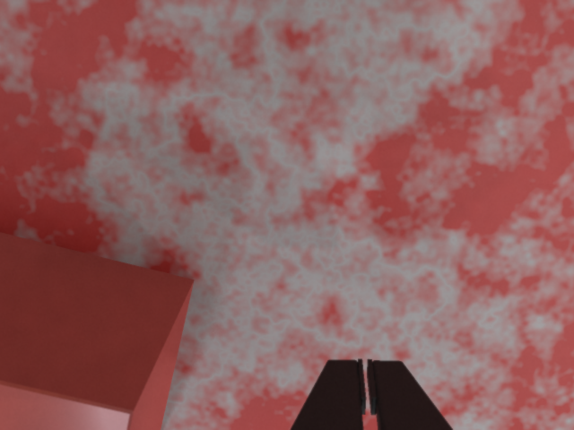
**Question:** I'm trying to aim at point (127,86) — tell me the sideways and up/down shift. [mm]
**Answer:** 55 millimetres to the left, 56 millimetres up

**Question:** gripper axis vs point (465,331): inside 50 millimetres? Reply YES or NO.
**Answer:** YES

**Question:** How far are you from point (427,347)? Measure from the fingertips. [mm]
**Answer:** 38 millimetres

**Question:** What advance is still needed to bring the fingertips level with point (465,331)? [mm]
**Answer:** 30 millimetres

